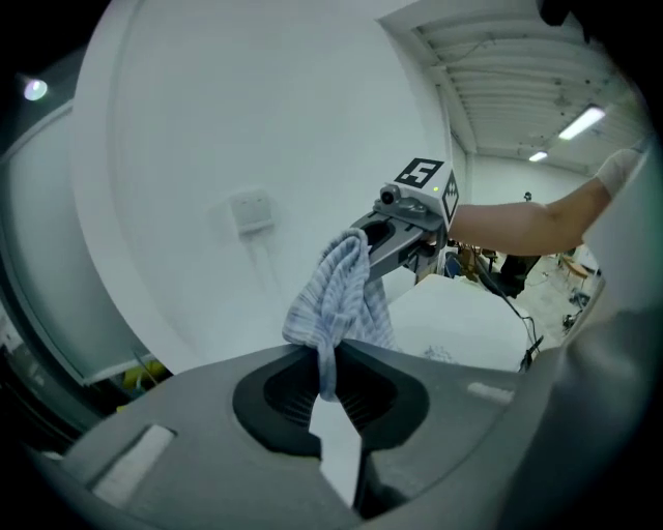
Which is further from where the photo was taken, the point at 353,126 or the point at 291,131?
the point at 353,126

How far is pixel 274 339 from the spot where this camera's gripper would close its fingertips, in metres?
0.451

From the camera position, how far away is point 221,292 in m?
0.338

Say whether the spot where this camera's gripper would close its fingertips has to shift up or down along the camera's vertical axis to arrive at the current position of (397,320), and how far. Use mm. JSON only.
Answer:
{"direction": "down", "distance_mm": 189}

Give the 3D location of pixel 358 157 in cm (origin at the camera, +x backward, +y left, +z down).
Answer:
(-49.3, -11.1, -37.6)

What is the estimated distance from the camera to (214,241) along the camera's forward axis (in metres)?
0.305

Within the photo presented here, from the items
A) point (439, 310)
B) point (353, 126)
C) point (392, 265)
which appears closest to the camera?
point (392, 265)

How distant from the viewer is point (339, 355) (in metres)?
0.092

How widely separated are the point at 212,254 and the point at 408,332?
2.234ft

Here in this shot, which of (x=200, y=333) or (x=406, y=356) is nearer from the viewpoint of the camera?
(x=406, y=356)

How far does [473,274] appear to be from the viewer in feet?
6.582

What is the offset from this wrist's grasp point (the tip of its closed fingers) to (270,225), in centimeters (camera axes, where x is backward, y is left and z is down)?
(-27.0, 15.4, -15.0)

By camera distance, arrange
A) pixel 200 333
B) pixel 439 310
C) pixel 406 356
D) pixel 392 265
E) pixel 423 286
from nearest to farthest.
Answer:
pixel 406 356 → pixel 392 265 → pixel 200 333 → pixel 439 310 → pixel 423 286

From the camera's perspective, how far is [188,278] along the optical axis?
0.917ft

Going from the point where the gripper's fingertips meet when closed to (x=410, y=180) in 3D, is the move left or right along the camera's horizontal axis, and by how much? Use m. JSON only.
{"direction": "right", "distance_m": 0.099}

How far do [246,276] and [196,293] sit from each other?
127mm

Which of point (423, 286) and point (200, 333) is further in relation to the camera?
point (423, 286)

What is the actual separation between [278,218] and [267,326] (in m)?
0.323

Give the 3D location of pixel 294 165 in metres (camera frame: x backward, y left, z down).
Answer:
(-0.371, 0.088, -0.260)

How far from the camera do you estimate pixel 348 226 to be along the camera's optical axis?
543mm

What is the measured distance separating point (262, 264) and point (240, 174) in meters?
0.227

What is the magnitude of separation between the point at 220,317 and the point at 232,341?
9.2cm

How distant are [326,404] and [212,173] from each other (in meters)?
0.643

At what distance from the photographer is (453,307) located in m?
0.589

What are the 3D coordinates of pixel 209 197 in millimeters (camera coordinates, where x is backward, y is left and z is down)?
(-274, 253, -141)

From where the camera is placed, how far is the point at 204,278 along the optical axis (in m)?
0.305

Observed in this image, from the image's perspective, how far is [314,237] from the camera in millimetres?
470
